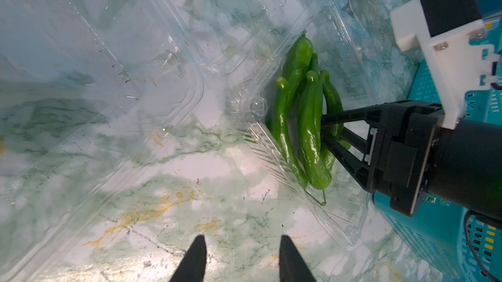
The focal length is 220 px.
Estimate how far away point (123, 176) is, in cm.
15.6
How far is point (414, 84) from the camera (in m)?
0.383
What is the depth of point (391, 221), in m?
0.334
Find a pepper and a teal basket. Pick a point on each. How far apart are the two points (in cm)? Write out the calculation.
Pepper: at (319, 178), depth ≈ 22.0 cm
Teal basket: at (431, 232), depth ≈ 24.9 cm
Difference in the image plane ≈ 14.9 cm
Depth difference = 24.9 − 22.0 = 2.9 cm
Total distance = √(difference in the image plane² + depth difference²) = √(14.9² + 2.9²) = 15.2 cm
